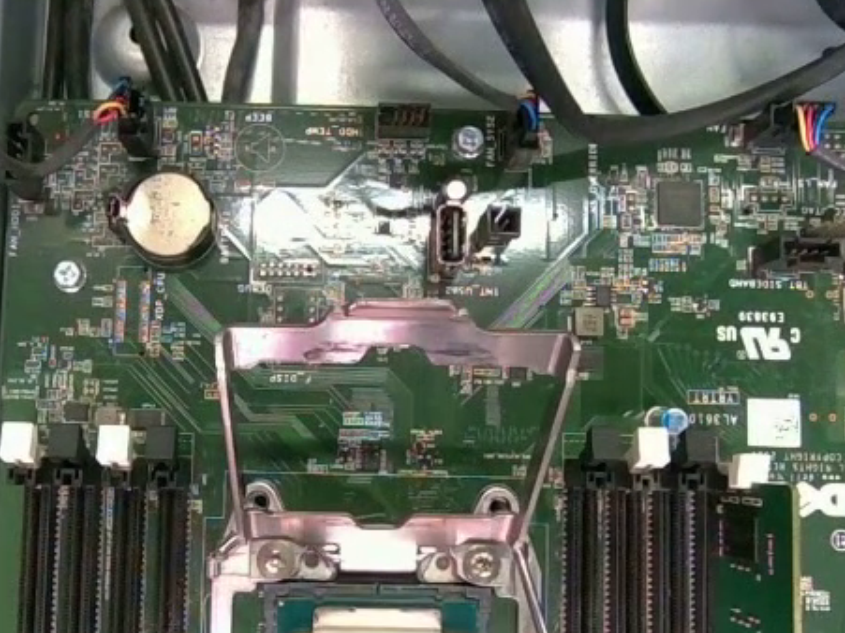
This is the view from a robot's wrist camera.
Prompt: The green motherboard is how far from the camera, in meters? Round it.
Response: 0.16

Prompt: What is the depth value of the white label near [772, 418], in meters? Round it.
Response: 0.18

